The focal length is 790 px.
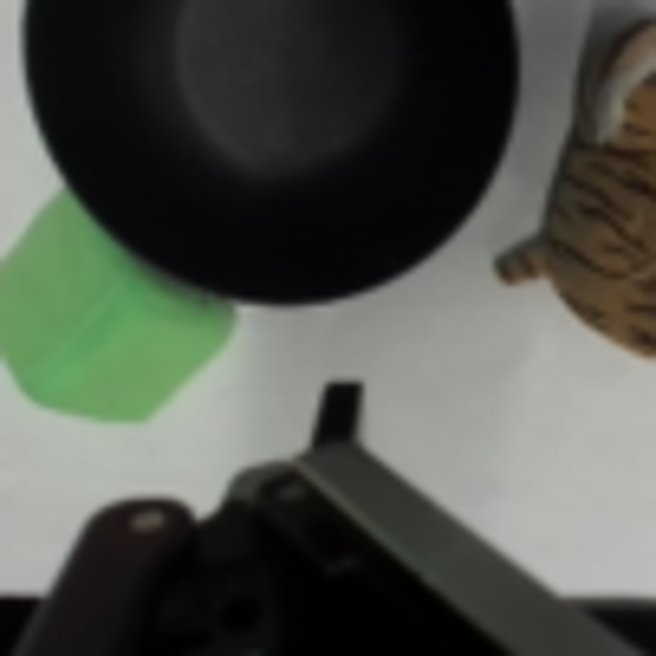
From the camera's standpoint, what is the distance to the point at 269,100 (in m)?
0.349

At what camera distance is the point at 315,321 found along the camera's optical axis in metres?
0.395

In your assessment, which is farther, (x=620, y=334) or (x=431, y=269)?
(x=431, y=269)

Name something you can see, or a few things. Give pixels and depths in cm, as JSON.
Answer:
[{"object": "black bowl", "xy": [276, 81], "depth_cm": 34.6}, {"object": "green block", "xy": [94, 315], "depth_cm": 34.9}, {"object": "tiger", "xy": [639, 224], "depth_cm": 30.2}]

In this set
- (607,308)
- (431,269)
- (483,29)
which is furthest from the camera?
(431,269)

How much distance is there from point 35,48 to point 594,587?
1.327ft

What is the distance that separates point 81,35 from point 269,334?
16.1 cm

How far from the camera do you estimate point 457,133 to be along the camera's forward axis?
0.318 m

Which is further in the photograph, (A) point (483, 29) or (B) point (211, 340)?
(B) point (211, 340)

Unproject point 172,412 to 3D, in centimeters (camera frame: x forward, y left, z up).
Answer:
(42.1, 7.9, -4.3)

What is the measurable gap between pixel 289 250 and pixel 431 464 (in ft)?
0.513

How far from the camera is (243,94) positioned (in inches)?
13.73

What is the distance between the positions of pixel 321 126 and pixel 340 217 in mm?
43

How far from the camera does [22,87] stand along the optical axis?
0.355m

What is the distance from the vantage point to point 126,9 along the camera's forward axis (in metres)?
0.318

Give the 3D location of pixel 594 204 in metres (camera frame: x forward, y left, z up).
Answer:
(0.316, -0.111, 0.052)

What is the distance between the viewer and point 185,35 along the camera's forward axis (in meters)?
0.339

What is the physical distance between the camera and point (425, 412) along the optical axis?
0.415 meters
